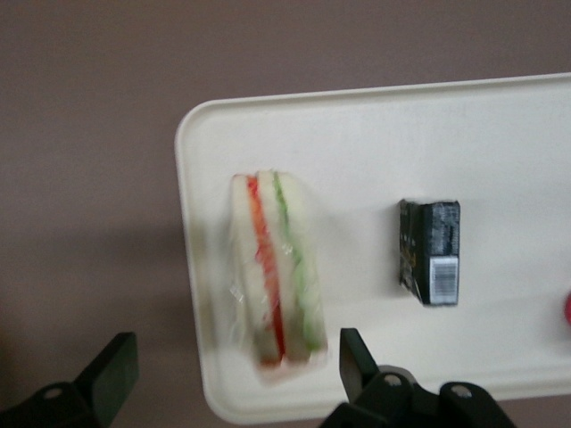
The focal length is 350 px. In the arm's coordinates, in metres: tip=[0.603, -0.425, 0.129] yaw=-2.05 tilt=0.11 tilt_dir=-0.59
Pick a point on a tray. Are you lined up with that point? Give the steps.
Tray: at (484, 144)
Going straight down, the gripper lands at: (265, 310)
Offset right in the picture ~ 0.179 m
Offset up in the picture ~ 0.104 m
Picture right, in the arm's axes = (cos(yaw), sin(yaw)) = (cos(-2.05), sin(-2.05)) = (-0.461, -0.887)
Picture up, in the arm's axes = (-sin(yaw), cos(yaw)) = (0.887, -0.461)
Move = offset right * picture right + offset up * picture up = 0.179 * (-0.461, -0.887) + 0.104 * (0.887, -0.461) = (0.010, -0.207) m
New position = tip + move = (0.603, -0.425) + (0.010, -0.207) = (0.613, -0.632) m
Length of the move = sqrt(0.010**2 + (-0.207)**2) = 0.207 m
Lined up (within 0.02 m)? 0.207 >= 0.02, so no
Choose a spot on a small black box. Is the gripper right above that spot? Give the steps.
Small black box: at (429, 225)
Going straight down, the gripper lands at: (265, 310)
Offset right in the picture ~ 0.110 m
Offset up in the picture ~ 0.042 m
Picture right, in the arm's axes = (cos(yaw), sin(yaw)) = (cos(-2.05), sin(-2.05)) = (-0.461, -0.887)
Picture up, in the arm's axes = (-sin(yaw), cos(yaw)) = (0.887, -0.461)
Move = offset right * picture right + offset up * picture up = 0.110 * (-0.461, -0.887) + 0.042 * (0.887, -0.461) = (-0.013, -0.117) m
New position = tip + move = (0.603, -0.425) + (-0.013, -0.117) = (0.590, -0.542) m
Length of the move = sqrt((-0.013)**2 + (-0.117)**2) = 0.118 m
Lined up (within 0.02 m)? 0.118 >= 0.02, so no
